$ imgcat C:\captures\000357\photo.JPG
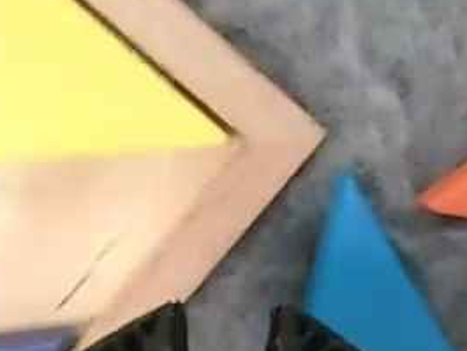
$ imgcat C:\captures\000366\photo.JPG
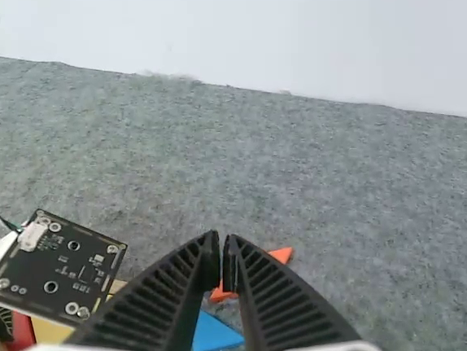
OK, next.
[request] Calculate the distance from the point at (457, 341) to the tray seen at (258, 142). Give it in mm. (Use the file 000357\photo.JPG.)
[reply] 59 millimetres.
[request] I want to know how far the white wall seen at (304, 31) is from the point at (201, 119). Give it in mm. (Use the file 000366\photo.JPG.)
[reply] 151 millimetres.
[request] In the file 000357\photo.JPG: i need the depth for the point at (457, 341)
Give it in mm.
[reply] 159 millimetres.
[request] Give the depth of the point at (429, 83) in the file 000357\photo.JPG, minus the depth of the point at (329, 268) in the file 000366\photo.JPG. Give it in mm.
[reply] -117 millimetres.
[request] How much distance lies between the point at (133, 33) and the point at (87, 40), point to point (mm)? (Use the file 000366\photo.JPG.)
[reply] 65 millimetres.
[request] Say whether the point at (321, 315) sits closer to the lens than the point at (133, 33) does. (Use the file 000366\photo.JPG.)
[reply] Yes.
